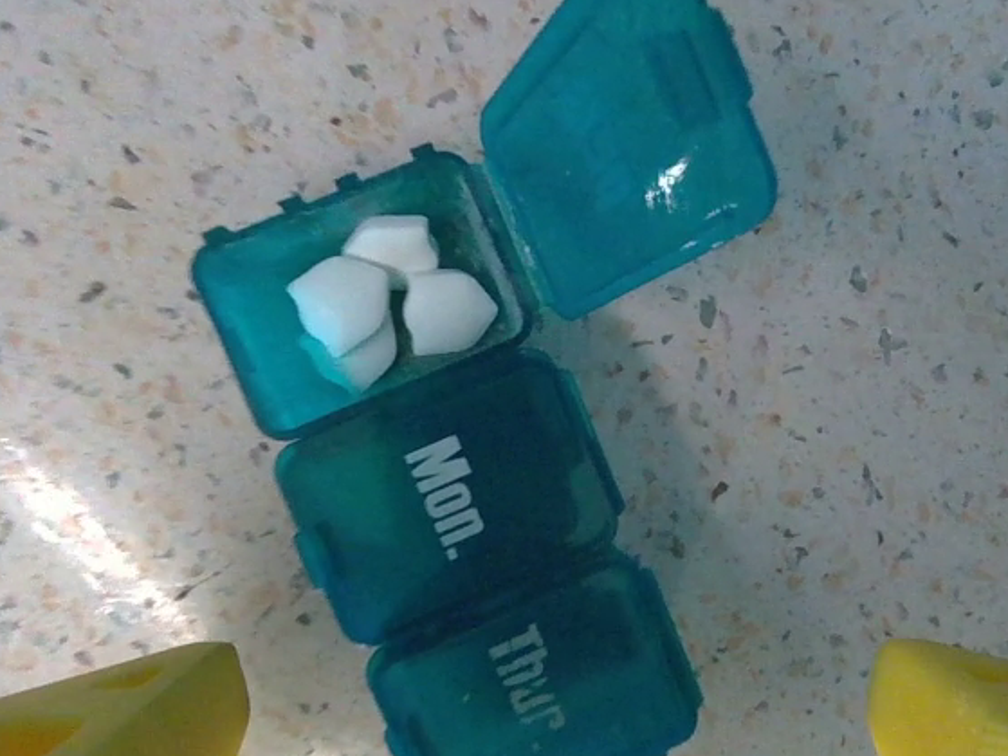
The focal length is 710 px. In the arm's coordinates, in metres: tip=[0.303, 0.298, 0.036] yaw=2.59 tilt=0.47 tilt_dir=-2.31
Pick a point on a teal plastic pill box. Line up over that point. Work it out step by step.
Teal plastic pill box: at (473, 518)
Spot straight below the gripper: (555, 676)
Error right in the picture ≈ -0.010 m
Error up in the picture ≈ 0.021 m
Picture right, in the arm's axes = (cos(yaw), sin(yaw)) = (cos(2.59), sin(2.59)) = (-0.852, 0.524)
Picture up, in the arm's axes = (-sin(yaw), cos(yaw)) = (-0.524, -0.852)
Move = error right · picture right + error up · picture up = -0.010 · (-0.852, 0.524) + 0.021 · (-0.524, -0.852) = (-0.002, -0.023) m
Target = tip + move = (0.303, 0.298) + (-0.002, -0.023) = (0.301, 0.275) m
Distance to move = √((-0.002)² + (-0.023)²) = 0.023 m
Already lined up (within 0.02 m)? 0.023 ≥ 0.02, so no
